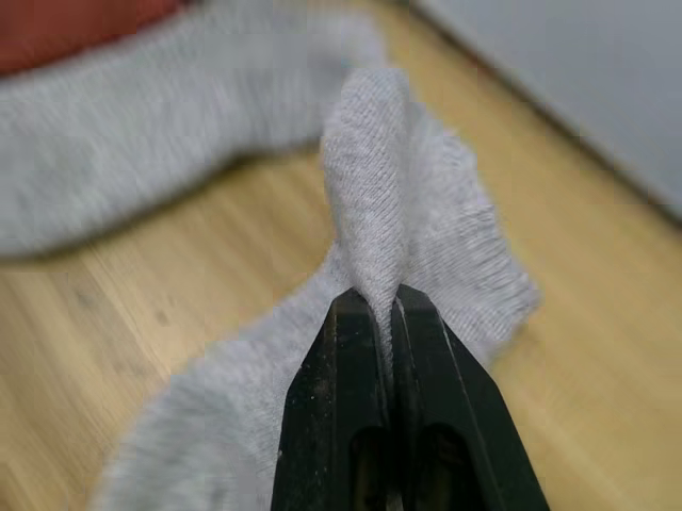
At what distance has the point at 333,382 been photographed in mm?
65

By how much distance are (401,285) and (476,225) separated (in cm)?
3.9

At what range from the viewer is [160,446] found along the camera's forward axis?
110 mm

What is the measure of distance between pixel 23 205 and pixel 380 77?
13.2 cm

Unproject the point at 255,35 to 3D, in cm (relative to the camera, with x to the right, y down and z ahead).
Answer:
(-4.3, -10.9, 20.7)

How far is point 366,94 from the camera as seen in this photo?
0.104 meters

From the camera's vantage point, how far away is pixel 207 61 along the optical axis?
0.637 ft

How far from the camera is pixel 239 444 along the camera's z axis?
10.5 centimetres

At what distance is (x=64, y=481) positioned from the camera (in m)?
0.112

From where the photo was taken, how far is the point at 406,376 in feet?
0.226

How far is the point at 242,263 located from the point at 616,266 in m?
0.150

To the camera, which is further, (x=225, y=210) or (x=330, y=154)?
(x=225, y=210)

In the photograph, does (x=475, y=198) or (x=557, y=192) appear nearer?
(x=475, y=198)

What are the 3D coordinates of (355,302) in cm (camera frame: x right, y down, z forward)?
(0.3, 1.0, 8.5)

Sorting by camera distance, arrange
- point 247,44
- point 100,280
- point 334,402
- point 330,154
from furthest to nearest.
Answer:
1. point 247,44
2. point 100,280
3. point 330,154
4. point 334,402

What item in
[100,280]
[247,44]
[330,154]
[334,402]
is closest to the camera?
[334,402]

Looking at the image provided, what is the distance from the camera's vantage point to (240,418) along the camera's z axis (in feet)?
0.354

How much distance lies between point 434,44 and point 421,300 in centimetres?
17.6

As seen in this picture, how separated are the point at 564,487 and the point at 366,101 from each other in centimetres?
13.1

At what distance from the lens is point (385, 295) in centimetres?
8.8

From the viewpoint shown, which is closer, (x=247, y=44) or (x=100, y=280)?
(x=100, y=280)

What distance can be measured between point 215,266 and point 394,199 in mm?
77

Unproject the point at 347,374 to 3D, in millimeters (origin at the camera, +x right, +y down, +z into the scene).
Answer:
(1, 19, 66)
